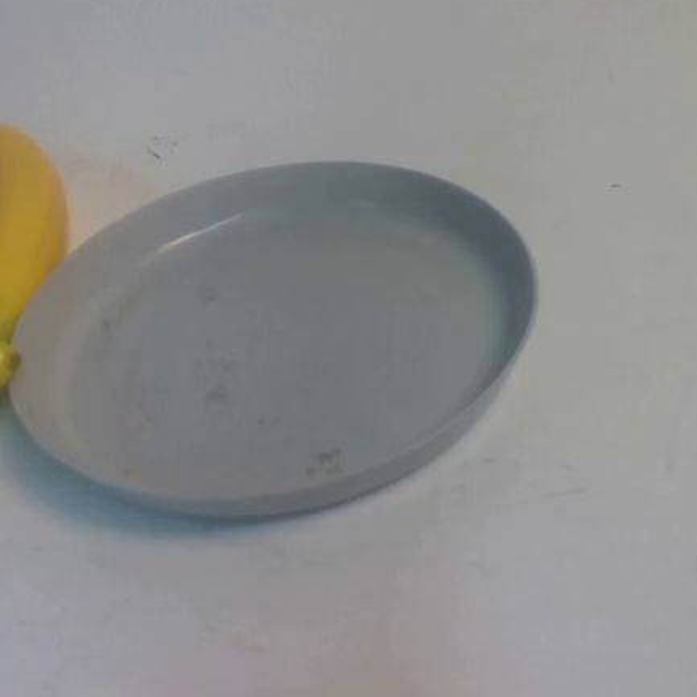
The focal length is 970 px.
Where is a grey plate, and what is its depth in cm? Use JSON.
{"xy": [282, 327], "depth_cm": 36.8}
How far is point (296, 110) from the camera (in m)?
0.51
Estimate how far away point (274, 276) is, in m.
0.39
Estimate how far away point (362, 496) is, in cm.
30.2
